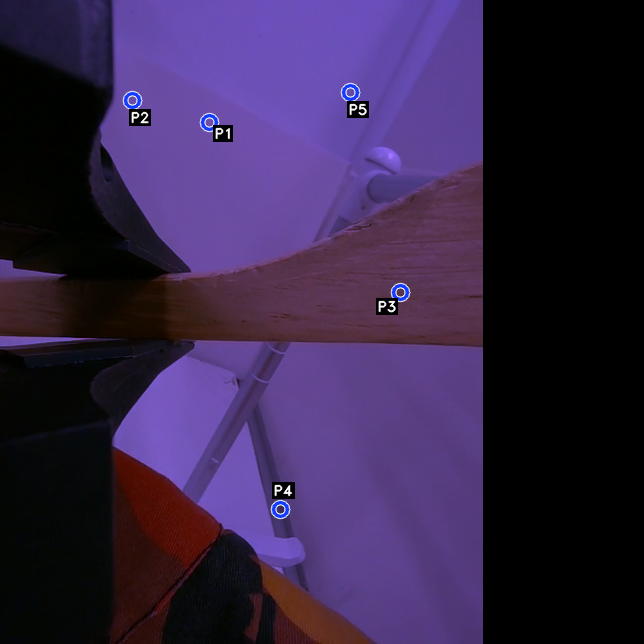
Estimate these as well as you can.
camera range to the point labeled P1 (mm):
826
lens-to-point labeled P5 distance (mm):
839
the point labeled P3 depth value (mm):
92
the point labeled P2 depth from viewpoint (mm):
798
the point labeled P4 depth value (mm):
628
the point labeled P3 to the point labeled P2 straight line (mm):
872
